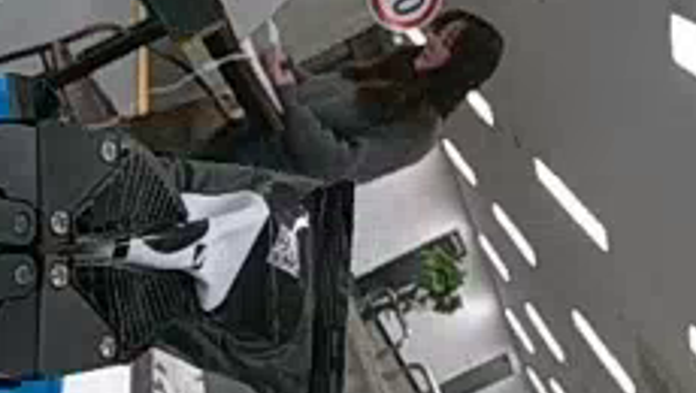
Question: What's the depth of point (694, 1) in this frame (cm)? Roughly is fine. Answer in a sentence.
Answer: From the viewpoint of this photo, point (694, 1) is 287 centimetres away.

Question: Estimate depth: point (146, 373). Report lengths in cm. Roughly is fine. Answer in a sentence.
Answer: Relative to the camera, point (146, 373) sits at a depth of 249 centimetres.

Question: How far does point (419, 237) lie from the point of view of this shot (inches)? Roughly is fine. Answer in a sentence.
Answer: Along the camera's viewing axis, point (419, 237) is 330 inches out.

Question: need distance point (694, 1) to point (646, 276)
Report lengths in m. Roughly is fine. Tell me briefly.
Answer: Straight-line distance, point (694, 1) to point (646, 276): 2.34 metres.

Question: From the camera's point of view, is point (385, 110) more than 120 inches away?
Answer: no

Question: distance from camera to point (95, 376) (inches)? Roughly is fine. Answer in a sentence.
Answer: In this image, the depth of point (95, 376) is roughly 25 inches.

